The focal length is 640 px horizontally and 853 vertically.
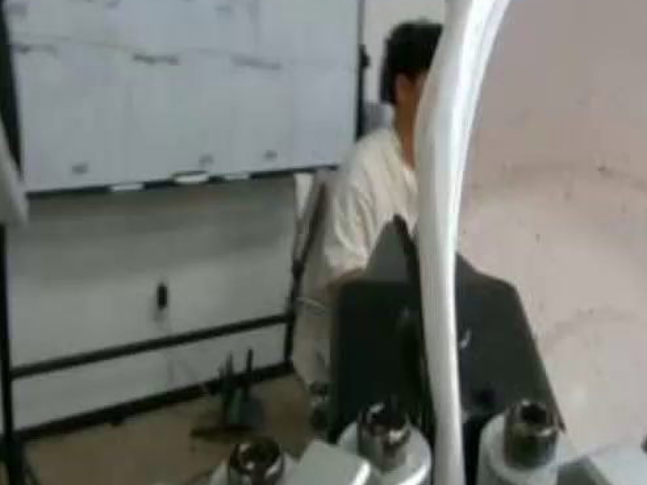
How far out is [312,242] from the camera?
6.810 feet

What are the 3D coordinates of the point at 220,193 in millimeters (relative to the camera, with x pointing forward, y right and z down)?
(3059, -482, -171)

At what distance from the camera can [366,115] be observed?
3.304 meters

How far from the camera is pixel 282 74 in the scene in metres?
3.021

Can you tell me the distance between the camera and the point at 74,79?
2471mm

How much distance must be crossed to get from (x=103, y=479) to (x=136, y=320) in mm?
566

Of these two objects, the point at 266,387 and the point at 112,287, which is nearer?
the point at 112,287

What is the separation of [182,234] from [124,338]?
432 mm

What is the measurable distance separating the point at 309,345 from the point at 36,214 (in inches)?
50.11

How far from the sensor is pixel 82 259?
8.986ft

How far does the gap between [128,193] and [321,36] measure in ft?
3.467

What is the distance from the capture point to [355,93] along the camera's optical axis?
10.817ft

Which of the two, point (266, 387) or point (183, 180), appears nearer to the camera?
point (183, 180)

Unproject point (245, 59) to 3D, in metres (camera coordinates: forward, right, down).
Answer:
(2.887, -0.343, -0.607)

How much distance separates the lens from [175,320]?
3026 mm

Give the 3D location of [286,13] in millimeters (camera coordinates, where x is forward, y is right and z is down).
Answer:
(2949, -166, -779)

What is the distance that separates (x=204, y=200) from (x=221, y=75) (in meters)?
0.454

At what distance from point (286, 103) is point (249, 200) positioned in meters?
0.398

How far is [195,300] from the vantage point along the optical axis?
121.00 inches

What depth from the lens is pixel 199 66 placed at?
2.755 metres
